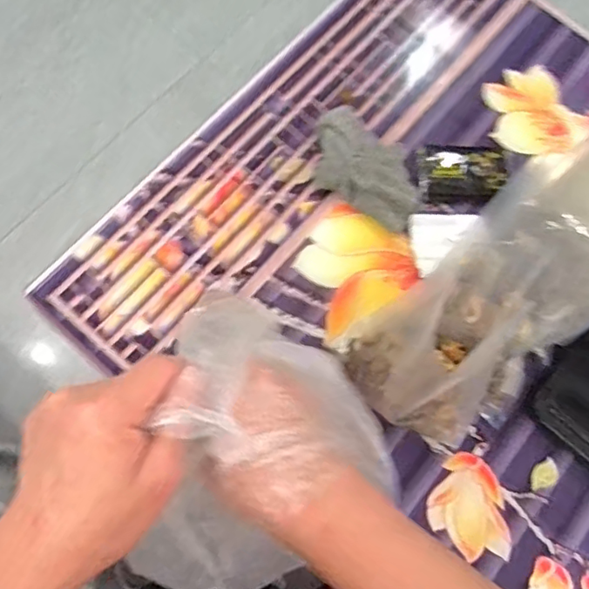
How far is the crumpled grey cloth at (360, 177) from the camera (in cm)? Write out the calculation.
Opposite edges: (317, 135), (420, 197)
Physical span ≈ 15.2 cm
Span in pixels = √((420 - 317)² + (197 - 135)²) = 120 px
Focal length ≈ 560 px
Distance from the camera = focal length × physical span / span in pixels = 560 × 15.2 / 120 = 70.9 cm
